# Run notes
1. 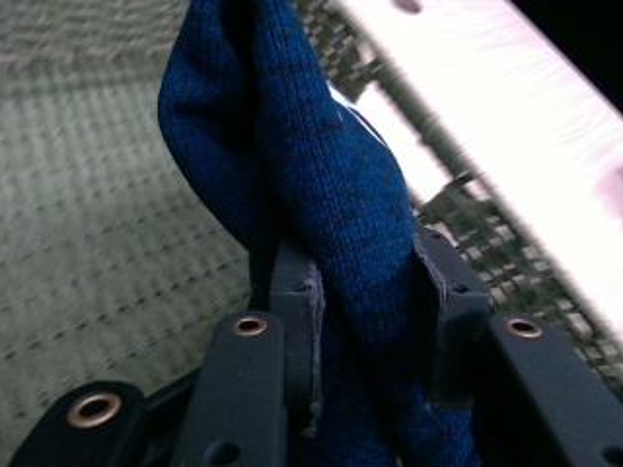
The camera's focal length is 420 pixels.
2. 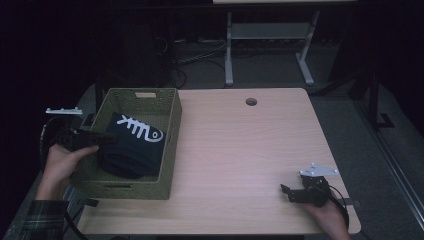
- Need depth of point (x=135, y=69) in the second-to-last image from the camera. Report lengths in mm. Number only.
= 323
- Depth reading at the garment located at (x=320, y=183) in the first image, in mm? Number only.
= 89
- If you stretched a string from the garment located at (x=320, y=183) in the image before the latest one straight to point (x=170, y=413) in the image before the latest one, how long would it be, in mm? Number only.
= 51
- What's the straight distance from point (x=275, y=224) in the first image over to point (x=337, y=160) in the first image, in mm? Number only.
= 34
